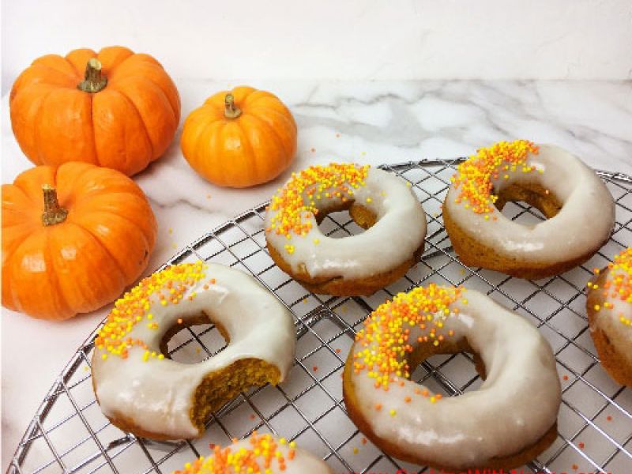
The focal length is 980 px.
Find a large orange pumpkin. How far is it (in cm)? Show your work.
Position in the image: (95, 110)
Edges: (10, 107), (179, 110)
Size in the image = √((179 − 10)² + (110 − 107)²) = 169 px
Actual size ≈ 8.6 cm
Depth = focal length × actual size ÷ size in the image = 980 × 8.6 ÷ 169 = 49.9 cm
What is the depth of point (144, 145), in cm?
50.7
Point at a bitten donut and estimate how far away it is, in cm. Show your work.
Position in the image: (177, 384)
Edges: (96, 398), (278, 302)
Size in the image = √((278 − 96)² + (398 − 302)²) = 206 px
Actual size ≈ 8.2 cm
Depth = focal length × actual size ÷ size in the image = 980 × 8.2 ÷ 206 = 39.0 cm
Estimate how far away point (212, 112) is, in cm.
50.6
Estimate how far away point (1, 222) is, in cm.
43.7
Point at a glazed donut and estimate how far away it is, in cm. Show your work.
Position in the image: (468, 415)
Edges: (349, 353), (556, 413)
Size in the image = √((556 − 349)² + (413 − 353)²) = 216 px
Actual size ≈ 8.2 cm
Depth = focal length × actual size ÷ size in the image = 980 × 8.2 ÷ 216 = 37.2 cm
